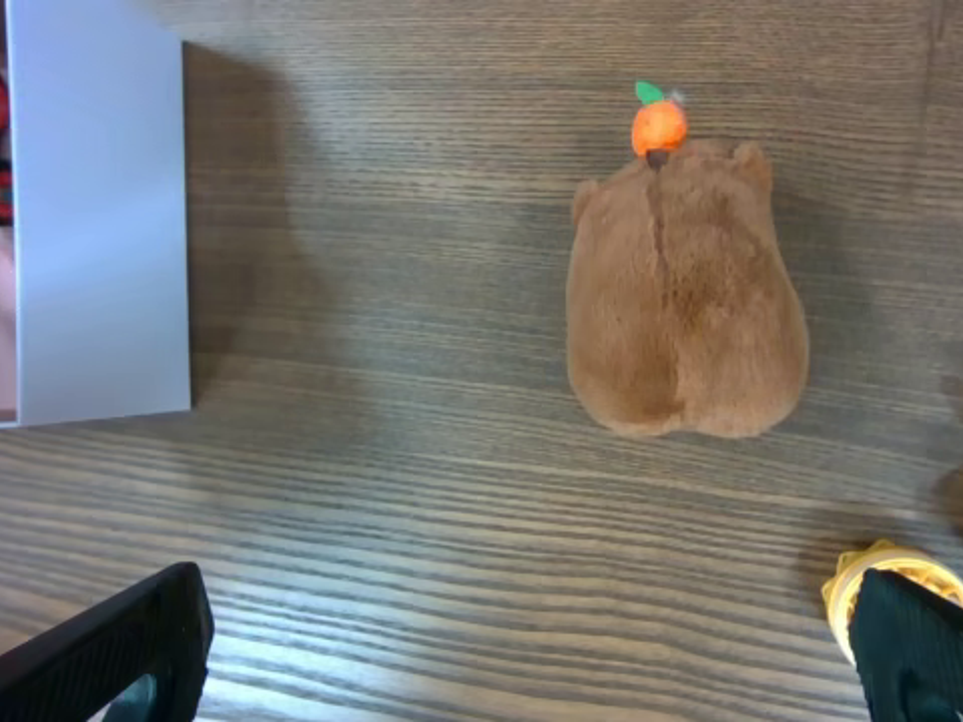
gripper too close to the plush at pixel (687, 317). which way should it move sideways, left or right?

Left.

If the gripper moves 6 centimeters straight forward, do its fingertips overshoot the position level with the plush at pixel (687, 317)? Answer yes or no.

No.

